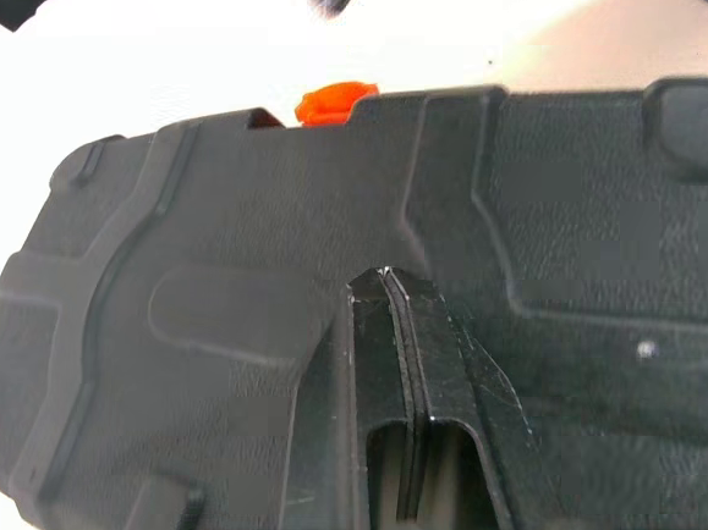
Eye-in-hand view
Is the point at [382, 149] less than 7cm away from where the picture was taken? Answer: No.
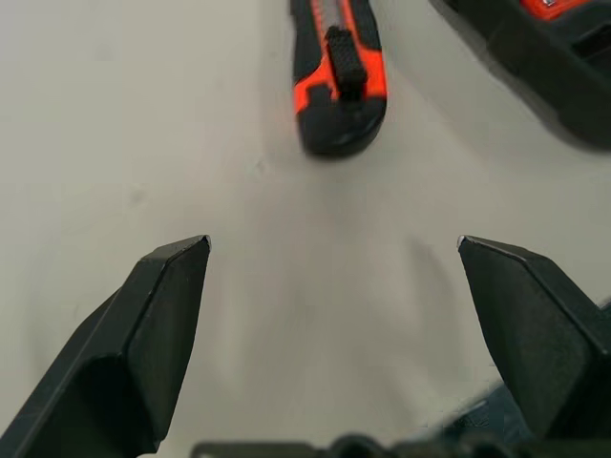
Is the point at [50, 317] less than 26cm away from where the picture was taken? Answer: Yes.
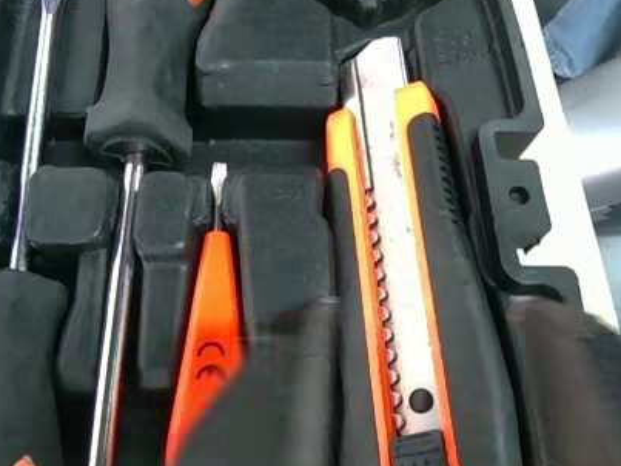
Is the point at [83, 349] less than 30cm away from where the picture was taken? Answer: Yes.
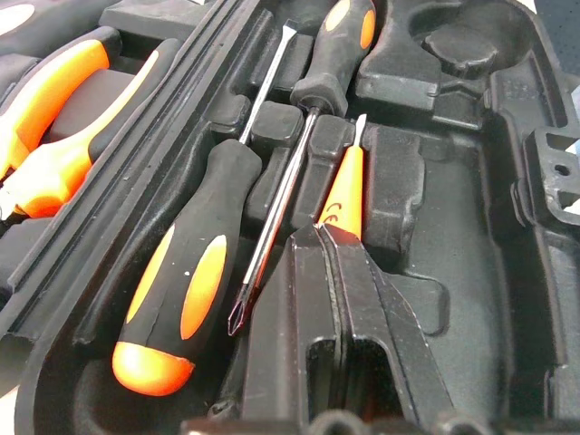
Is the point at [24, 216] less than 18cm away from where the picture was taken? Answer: Yes.
